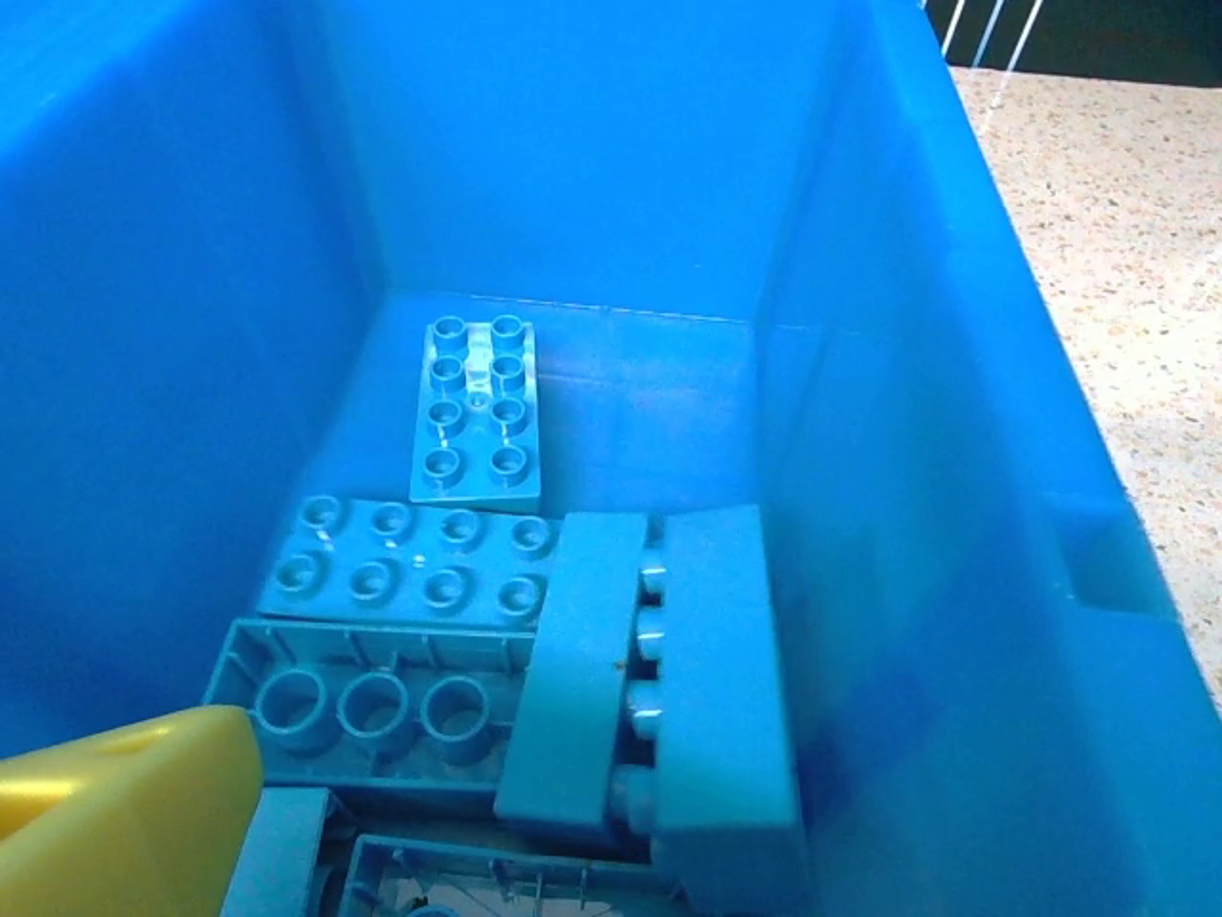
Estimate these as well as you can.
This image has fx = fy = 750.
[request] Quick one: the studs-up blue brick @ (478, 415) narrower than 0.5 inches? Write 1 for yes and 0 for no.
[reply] 0
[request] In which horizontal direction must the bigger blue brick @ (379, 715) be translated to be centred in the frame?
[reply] right
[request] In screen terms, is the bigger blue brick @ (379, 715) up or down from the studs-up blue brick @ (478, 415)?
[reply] down
